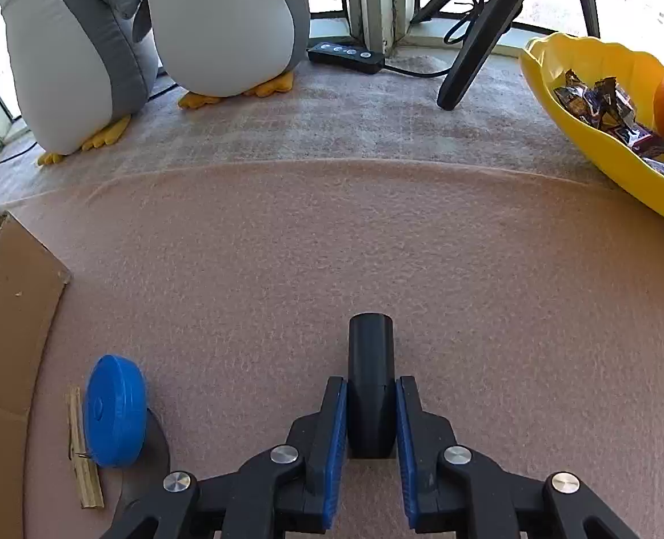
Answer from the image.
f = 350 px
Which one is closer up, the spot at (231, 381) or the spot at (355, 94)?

the spot at (231, 381)

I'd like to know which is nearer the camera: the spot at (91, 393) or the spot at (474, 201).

the spot at (91, 393)

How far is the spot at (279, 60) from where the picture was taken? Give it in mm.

about 234 mm

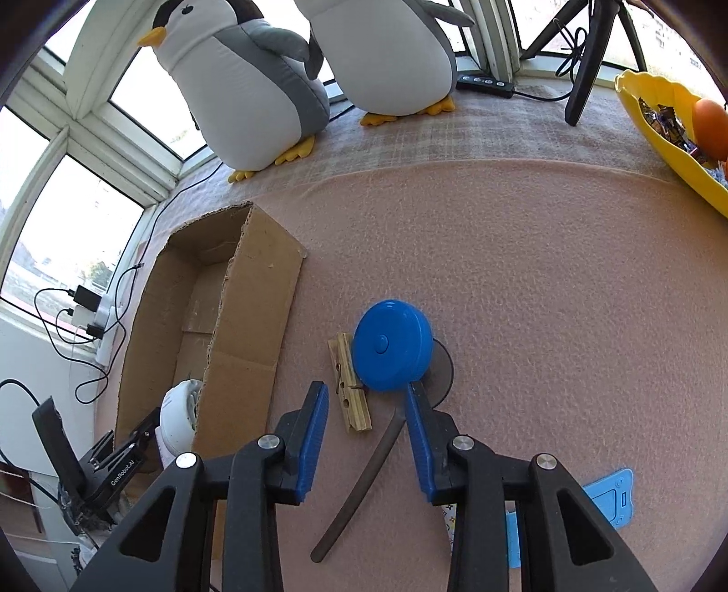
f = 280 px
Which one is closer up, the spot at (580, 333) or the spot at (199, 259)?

the spot at (580, 333)

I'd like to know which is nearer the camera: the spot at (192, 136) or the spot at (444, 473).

the spot at (444, 473)

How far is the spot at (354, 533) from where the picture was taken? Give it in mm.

about 133 mm

